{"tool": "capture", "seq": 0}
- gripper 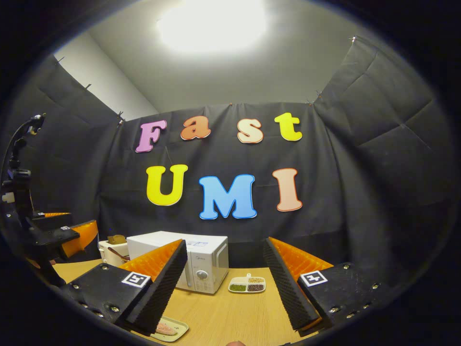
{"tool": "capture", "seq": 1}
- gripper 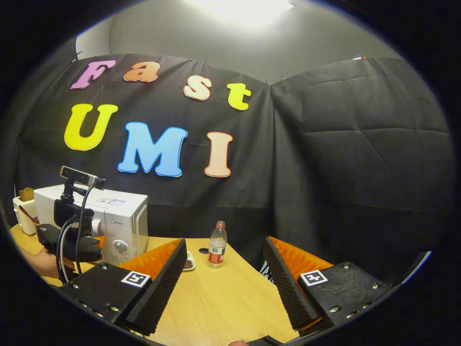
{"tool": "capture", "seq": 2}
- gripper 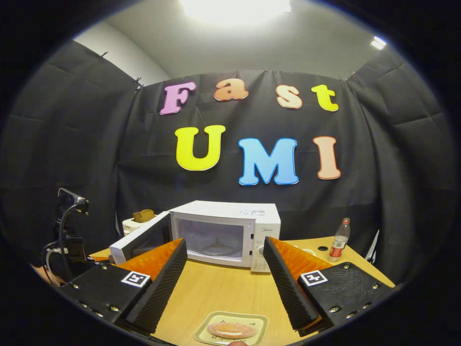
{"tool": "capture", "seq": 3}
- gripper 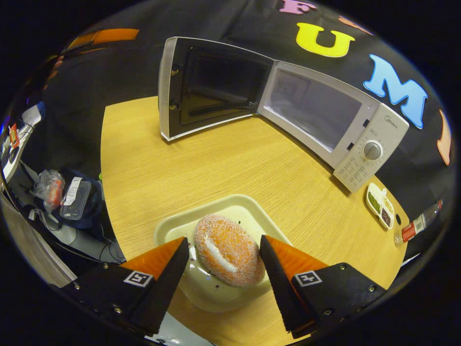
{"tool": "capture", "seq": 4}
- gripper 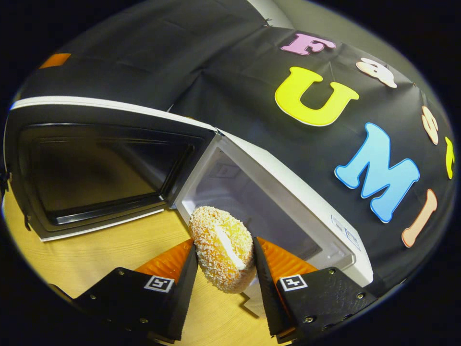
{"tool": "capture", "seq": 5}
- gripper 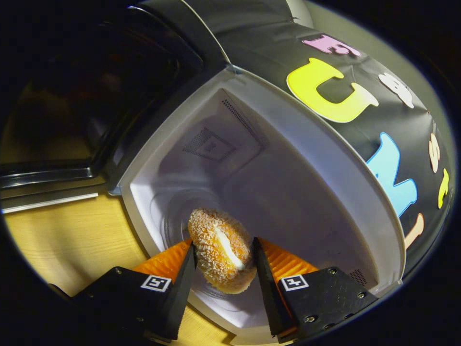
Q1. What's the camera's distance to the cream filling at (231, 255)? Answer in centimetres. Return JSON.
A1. {"value_cm": 10.4}

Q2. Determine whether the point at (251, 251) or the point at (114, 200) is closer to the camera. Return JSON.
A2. {"value": "point at (251, 251)"}

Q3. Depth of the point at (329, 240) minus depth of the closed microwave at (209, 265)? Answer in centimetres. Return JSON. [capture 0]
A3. {"value_cm": 26.7}

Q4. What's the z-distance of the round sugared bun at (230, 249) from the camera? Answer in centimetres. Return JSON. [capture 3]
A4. {"value_cm": 13.2}

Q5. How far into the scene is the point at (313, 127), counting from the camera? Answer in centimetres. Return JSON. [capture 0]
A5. {"value_cm": 96.1}

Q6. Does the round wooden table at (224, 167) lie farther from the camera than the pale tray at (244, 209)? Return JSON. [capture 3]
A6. {"value": true}

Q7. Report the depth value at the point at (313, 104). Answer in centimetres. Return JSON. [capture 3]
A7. {"value_cm": 32.5}

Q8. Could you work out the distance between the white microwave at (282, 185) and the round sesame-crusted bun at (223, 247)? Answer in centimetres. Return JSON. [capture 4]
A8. {"value_cm": 11.4}

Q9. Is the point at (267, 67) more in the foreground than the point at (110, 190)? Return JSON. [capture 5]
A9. {"value": false}

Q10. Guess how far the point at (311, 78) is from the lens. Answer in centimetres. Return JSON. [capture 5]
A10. {"value_cm": 41.9}

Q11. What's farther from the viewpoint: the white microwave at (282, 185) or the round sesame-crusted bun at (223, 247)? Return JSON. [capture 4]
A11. {"value": "white microwave"}

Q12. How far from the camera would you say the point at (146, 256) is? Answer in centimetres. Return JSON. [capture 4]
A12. {"value_cm": 20.2}

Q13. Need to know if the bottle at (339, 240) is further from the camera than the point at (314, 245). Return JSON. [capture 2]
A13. {"value": false}

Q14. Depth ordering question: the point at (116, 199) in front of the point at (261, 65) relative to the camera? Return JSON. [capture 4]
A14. {"value": true}

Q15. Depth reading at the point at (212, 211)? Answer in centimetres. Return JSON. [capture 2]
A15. {"value_cm": 54.7}

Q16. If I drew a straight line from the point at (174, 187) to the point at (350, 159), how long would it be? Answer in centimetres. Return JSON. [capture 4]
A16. {"value_cm": 57.6}

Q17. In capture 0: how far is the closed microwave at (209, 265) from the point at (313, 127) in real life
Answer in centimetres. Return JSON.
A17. {"value_cm": 112.2}

